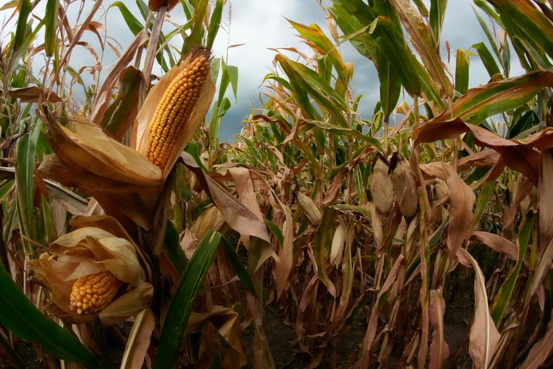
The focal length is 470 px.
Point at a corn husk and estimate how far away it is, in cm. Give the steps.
Pixel: (116, 158)
Edges: (62, 183), (212, 98)
Size in the image = √((212 − 62)² + (183 − 98)²) = 172 px
Physical size ≈ 24.1 cm
Depth = focal length × physical size ÷ size in the image = 470 × 24.1 ÷ 172 = 65.9 cm
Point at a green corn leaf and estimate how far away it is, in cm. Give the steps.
Pixel: (26, 175)
Edges: (25, 235), (29, 104)
Size in the image = √((29 − 25)² + (235 − 104)²) = 131 px
Physical size ≈ 21.6 cm
Depth = focal length × physical size ÷ size in the image = 470 × 21.6 ÷ 131 = 77.5 cm
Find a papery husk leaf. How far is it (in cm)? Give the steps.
Pixel: (189, 124)
Edges: (145, 156), (206, 50)
Size in the image = √((206 − 145)² + (156 − 50)²) = 122 px
Physical size ≈ 18.8 cm
Depth = focal length × physical size ÷ size in the image = 470 × 18.8 ÷ 122 = 72.4 cm
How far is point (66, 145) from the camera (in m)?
0.612
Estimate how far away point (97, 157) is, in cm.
62.7
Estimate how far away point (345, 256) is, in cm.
107.3
